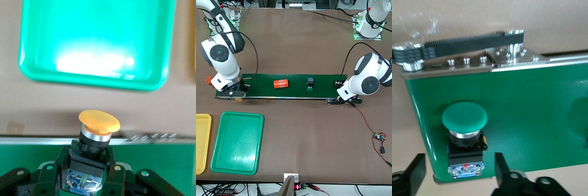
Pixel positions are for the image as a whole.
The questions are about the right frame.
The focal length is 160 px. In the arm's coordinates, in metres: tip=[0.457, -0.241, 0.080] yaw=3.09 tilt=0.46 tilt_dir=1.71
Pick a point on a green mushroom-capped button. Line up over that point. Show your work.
Green mushroom-capped button: at (464, 136)
Spot straight below the gripper: (460, 159)
Offset right in the picture ≈ 0.005 m
Offset up in the picture ≈ 0.031 m
Picture right, in the arm's axes = (cos(yaw), sin(yaw)) = (cos(3.09), sin(3.09)) = (-0.999, 0.052)
Picture up, in the arm's axes = (-sin(yaw), cos(yaw)) = (-0.052, -0.999)
Move = offset right × picture right + offset up × picture up = 0.005 × (-0.999, 0.052) + 0.031 × (-0.052, -0.999) = (-0.007, -0.031) m
New position = tip + move = (0.457, -0.241) + (-0.007, -0.031) = (0.450, -0.272) m
Length of the move = √((-0.007)² + (-0.031)²) = 0.032 m
Lined up already (within 0.02 m)? 0.032 ≥ 0.02, so no
